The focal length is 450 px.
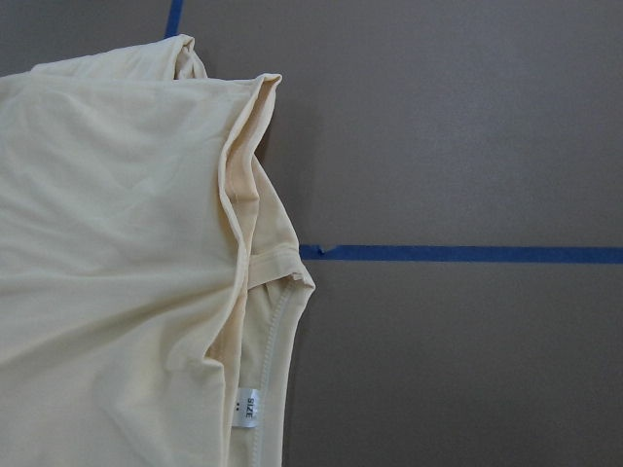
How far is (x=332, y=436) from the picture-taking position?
0.25m

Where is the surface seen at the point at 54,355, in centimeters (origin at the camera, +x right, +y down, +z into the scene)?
(-15.1, 7.2, 26.3)

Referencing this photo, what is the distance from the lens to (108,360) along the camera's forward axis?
25.9 cm

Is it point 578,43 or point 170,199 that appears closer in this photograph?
point 170,199

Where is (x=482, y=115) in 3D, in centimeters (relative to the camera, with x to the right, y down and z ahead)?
(11.5, -7.9, 30.6)

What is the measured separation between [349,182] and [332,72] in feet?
0.30

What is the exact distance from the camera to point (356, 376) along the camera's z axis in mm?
257

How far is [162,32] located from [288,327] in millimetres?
269

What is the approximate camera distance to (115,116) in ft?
1.05

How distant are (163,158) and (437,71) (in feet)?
0.67

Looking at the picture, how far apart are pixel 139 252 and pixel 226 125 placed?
10.0 cm

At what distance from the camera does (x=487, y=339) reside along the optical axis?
25.5 centimetres

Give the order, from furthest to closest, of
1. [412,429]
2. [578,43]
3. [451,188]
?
[578,43]
[451,188]
[412,429]

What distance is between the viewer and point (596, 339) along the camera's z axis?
24.8 centimetres

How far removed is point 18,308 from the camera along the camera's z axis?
270 mm

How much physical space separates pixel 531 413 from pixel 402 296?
0.09 metres

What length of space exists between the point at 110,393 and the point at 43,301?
0.232 ft

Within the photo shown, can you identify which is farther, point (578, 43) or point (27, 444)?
point (578, 43)

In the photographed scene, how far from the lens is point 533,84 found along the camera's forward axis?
1.016 ft

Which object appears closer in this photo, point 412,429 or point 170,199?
point 412,429

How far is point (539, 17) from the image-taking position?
0.33 metres

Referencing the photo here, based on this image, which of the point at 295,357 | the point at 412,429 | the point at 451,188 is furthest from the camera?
the point at 451,188

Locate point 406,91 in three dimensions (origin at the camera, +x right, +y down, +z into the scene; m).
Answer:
(0.067, -0.100, 0.320)
